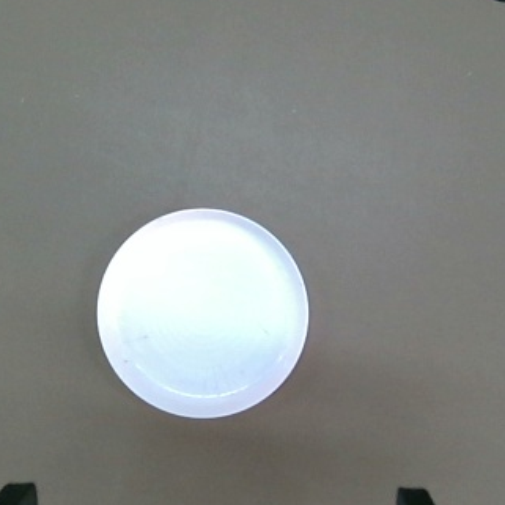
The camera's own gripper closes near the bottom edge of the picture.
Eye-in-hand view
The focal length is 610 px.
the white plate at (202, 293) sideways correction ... Left by 4 centimeters.
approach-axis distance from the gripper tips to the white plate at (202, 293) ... 39 centimeters.
